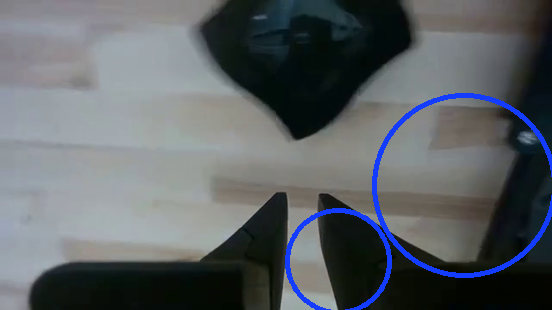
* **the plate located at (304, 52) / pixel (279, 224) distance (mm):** 121
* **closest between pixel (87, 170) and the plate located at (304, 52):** plate located at (304, 52)
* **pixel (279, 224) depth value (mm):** 79
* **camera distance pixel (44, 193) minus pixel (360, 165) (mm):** 44
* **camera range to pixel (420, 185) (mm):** 209
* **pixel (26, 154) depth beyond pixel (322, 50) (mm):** 71
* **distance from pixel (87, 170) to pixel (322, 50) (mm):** 212
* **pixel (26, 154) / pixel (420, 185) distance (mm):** 320
